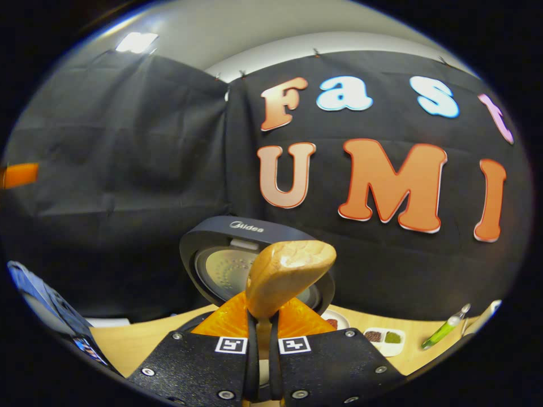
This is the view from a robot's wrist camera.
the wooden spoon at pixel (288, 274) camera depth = 3 inches.
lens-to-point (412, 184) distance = 18 inches.
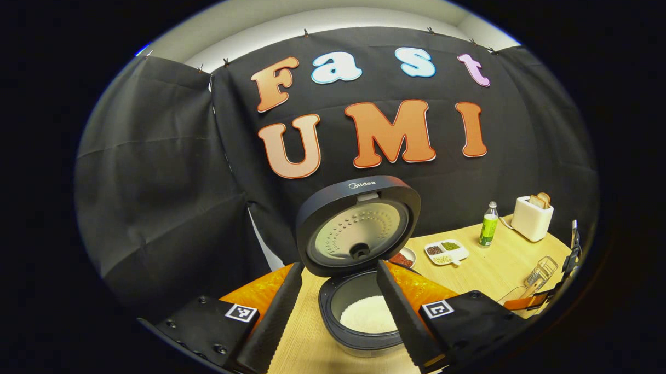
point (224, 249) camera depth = 27 inches.
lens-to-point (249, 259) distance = 35 inches.
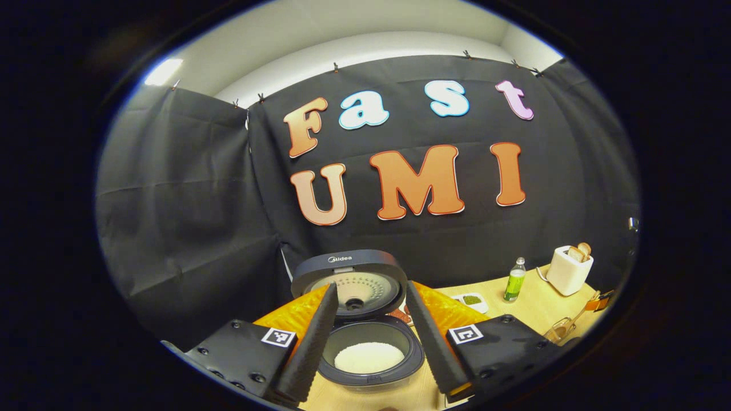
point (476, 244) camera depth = 25 inches.
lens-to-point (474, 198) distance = 25 inches.
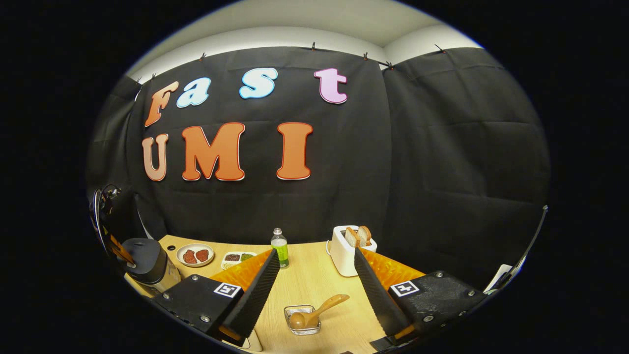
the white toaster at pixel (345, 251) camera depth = 18 inches.
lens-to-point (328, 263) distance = 22 inches.
